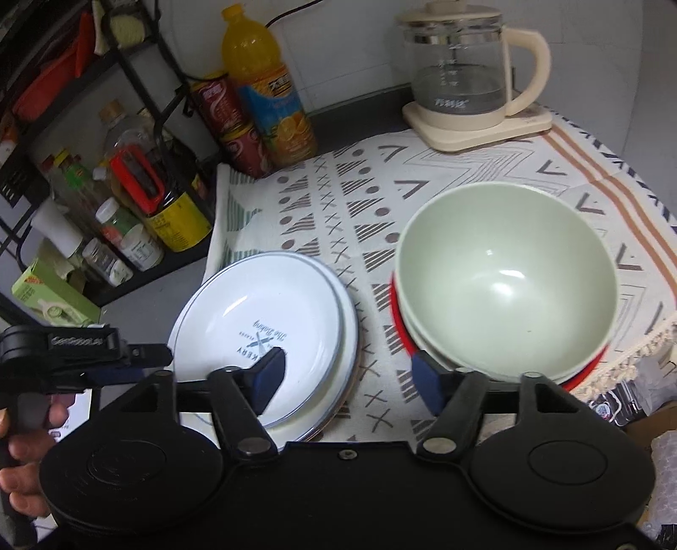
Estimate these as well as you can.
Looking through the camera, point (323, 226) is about 0.390 meters away.
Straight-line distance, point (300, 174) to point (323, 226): 0.132 meters.
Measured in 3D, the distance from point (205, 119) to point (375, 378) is 0.458 meters.
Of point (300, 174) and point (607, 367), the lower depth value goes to point (607, 367).
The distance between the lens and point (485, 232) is 0.234 meters.
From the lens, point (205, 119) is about 0.428 meters away.
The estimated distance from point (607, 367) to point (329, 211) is 0.368 meters.
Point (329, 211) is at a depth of 0.404 meters.
